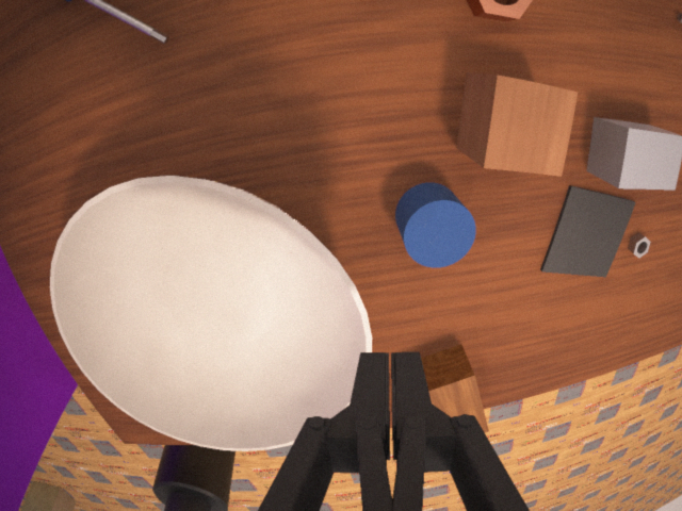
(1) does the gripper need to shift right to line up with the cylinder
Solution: yes
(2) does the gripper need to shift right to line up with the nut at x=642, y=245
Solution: yes
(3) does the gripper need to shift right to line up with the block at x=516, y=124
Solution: yes
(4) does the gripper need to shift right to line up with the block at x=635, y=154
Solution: yes
